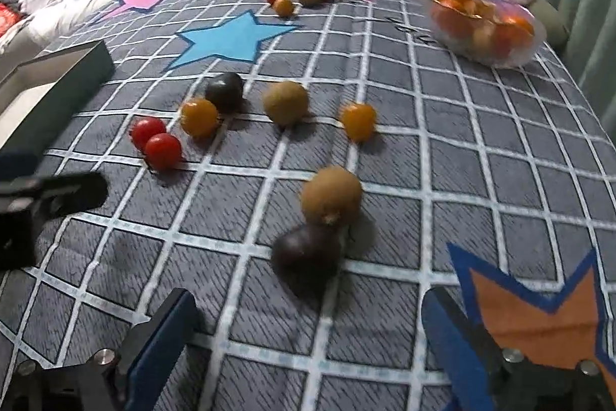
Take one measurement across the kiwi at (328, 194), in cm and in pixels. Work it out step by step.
Real span ≈ 2.5 cm
Endpoints: (302, 188), (360, 203)
Span in the image = √((360 - 302)² + (203 - 188)²) = 60 px
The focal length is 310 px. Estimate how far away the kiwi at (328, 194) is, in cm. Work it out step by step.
Depth = focal length · real span / span in the image = 310 · 2.5 / 60 = 12.9 cm
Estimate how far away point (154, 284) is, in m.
0.123
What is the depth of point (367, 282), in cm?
12.3
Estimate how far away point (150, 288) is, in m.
0.122
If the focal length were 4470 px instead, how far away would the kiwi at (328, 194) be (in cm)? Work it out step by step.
Depth = focal length · real span / span in the image = 4470 · 2.5 / 60 = 186.2 cm
